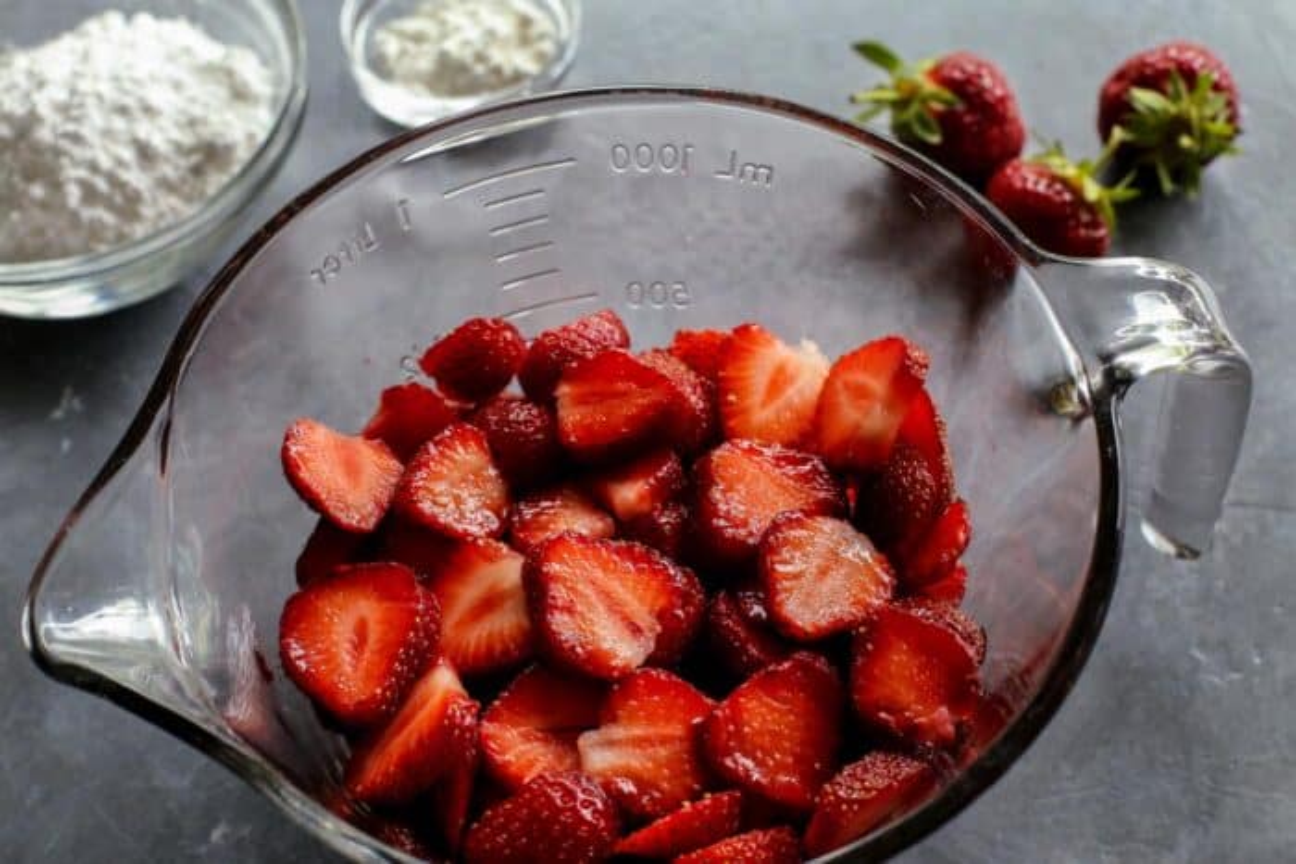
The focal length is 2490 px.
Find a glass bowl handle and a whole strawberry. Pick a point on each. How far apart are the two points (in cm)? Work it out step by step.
Glass bowl handle: pixel (1196, 385), depth: about 49.2 cm
Whole strawberry: pixel (947, 110), depth: about 61.6 cm
Difference across the image: about 7.9 cm
Depth difference = 61.6 - 49.2 = 12.4 cm
Distance = sqrt(difference across the image^2 + depth difference^2) = sqrt(7.9^2 + 12.4^2) = 14.7 cm
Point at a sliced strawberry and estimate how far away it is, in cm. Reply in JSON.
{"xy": [610, 605], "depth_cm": 48.6}
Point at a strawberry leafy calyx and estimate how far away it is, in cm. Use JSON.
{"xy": [1178, 130], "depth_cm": 61.3}
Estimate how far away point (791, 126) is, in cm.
51.8
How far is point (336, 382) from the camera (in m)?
0.541
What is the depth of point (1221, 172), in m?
0.633
